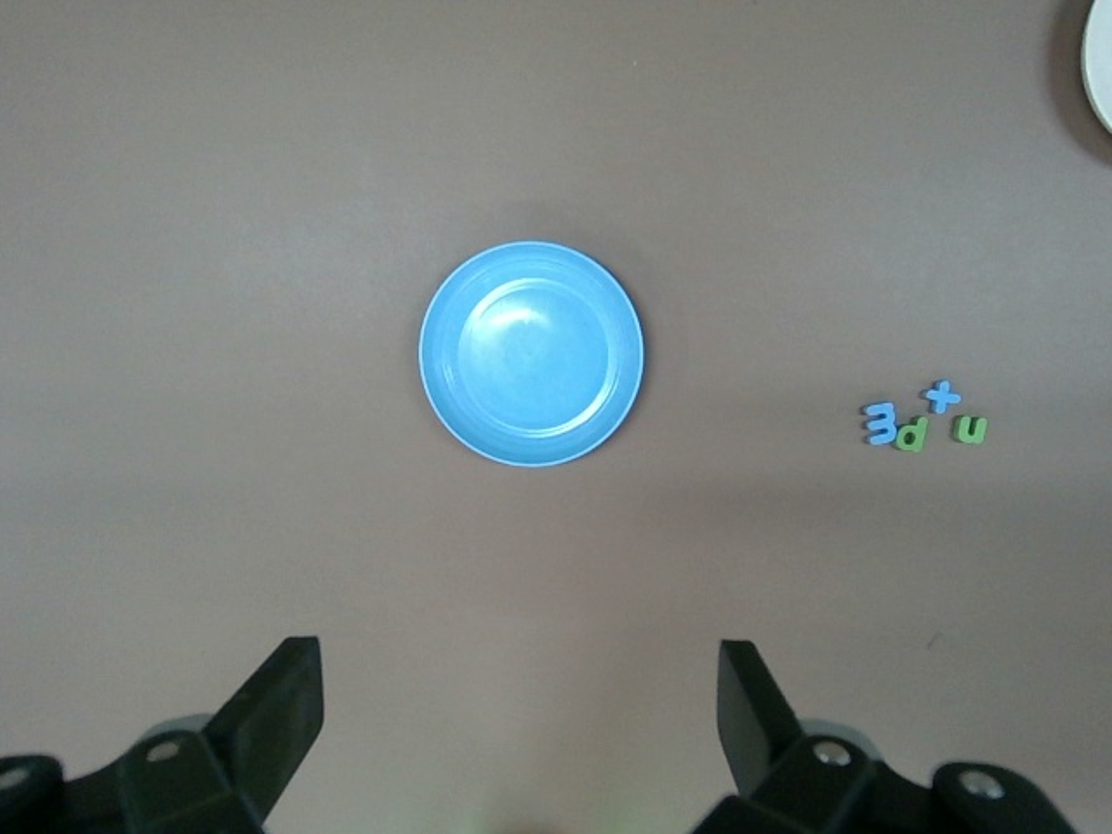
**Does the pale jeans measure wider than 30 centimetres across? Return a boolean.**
Pale jeans not found

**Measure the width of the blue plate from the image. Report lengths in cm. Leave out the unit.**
20.3

